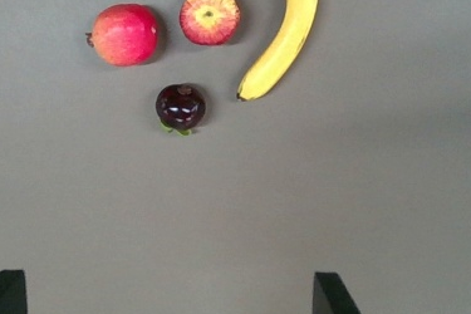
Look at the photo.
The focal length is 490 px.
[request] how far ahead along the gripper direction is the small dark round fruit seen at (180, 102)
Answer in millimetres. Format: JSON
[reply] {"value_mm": 431}
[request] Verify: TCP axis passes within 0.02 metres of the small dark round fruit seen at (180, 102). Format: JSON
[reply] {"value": false}
